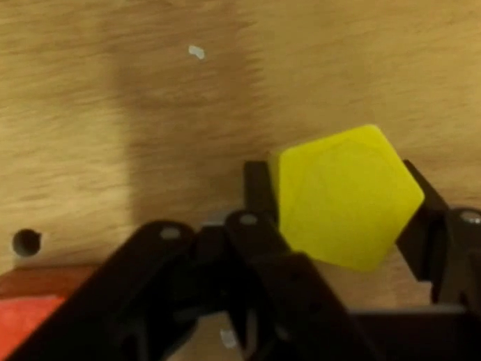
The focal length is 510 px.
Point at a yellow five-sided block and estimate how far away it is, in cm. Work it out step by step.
Location: (353, 184)
Edges: (328, 136), (369, 270)
Size in the image = √((369 − 328)² + (270 − 136)²) = 140 px
Actual size ≈ 3.9 cm
Distance = focal length × actual size / size in the image = 510 × 3.9 / 140 = 14.2 cm
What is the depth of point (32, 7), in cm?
17.1
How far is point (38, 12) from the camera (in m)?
0.171
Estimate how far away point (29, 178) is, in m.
0.172
